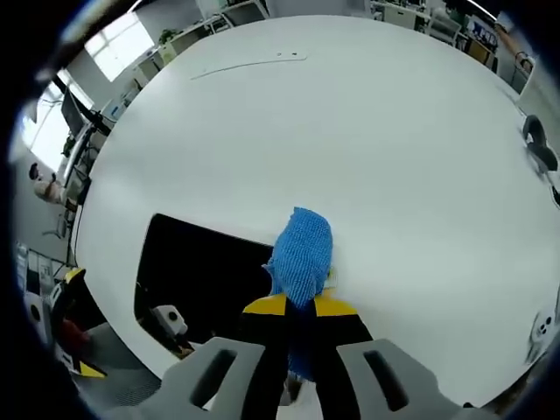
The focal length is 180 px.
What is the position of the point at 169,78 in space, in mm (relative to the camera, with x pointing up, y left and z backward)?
(469, 424, -407)

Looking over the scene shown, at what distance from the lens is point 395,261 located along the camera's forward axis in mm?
141

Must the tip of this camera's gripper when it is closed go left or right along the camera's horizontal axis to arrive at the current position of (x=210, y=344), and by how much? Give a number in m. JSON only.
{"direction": "left", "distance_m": 0.041}

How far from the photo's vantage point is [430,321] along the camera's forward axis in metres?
0.11

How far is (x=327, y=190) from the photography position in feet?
0.57

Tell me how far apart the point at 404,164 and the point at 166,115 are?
43.9 centimetres

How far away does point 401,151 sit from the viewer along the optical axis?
0.17 meters

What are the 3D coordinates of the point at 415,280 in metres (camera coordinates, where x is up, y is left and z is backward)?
(-0.062, -0.113, -0.132)

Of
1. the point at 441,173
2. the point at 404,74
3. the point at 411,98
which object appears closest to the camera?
the point at 441,173

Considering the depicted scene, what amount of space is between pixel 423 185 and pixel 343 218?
100 millimetres

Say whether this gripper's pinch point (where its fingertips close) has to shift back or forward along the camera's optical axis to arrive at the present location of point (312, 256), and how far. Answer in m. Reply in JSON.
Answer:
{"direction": "back", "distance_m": 0.020}

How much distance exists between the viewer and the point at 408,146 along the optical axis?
0.576 feet

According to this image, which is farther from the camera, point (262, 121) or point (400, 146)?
point (262, 121)

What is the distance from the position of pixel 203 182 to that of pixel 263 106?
0.14 meters

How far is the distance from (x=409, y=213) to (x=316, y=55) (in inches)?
13.95

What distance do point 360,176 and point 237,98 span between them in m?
0.23

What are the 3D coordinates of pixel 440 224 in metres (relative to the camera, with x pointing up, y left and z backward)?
(-0.012, -0.153, -0.142)

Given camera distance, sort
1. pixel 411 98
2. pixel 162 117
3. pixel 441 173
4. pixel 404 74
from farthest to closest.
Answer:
pixel 162 117 > pixel 404 74 > pixel 411 98 > pixel 441 173

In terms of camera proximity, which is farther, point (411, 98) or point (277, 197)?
point (411, 98)

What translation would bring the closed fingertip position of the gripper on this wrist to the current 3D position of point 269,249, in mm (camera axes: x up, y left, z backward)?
(23, 29, -30)

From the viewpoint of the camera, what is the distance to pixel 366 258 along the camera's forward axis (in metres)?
0.15

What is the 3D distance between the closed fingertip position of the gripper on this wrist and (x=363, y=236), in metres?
0.07

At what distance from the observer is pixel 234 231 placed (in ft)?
0.57

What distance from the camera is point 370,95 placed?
21.1 centimetres

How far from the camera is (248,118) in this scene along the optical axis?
0.23 meters

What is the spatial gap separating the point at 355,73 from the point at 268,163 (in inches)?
9.30
